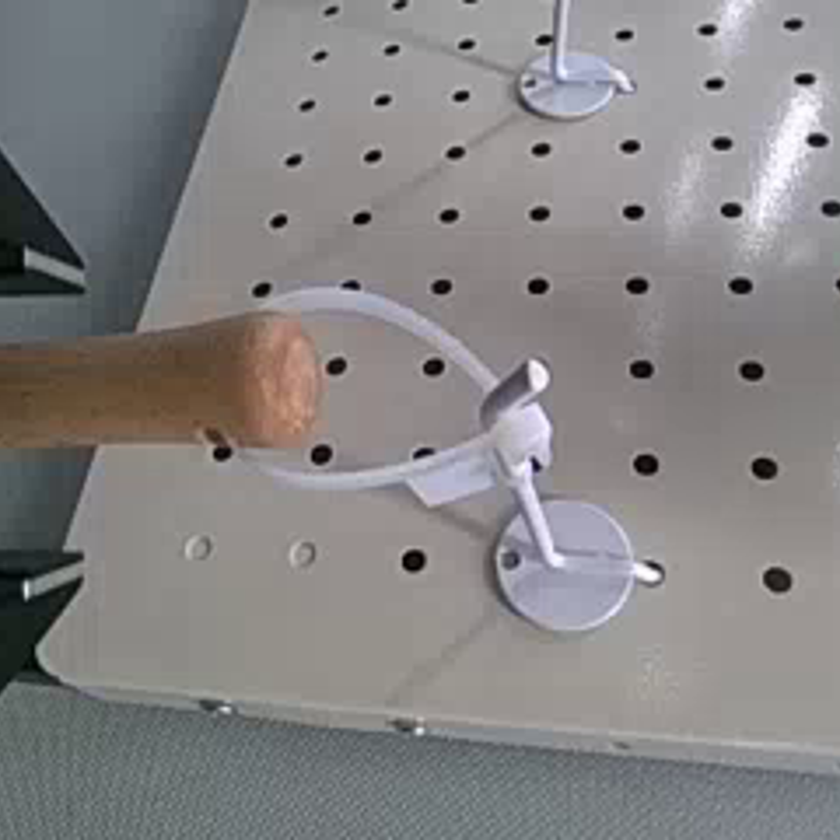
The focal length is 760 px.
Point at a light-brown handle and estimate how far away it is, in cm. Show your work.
Location: (215, 379)
Edge pixels: (56, 345), (58, 447)
Size in the image = √((58 - 56)² + (447 - 345)²) = 102 px
Physical size ≈ 1.5 cm
Depth = focal length × physical size / size in the image = 760 × 1.5 / 102 = 11.2 cm
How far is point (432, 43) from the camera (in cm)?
29.0
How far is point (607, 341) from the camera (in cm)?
21.5
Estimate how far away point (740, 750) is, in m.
0.17
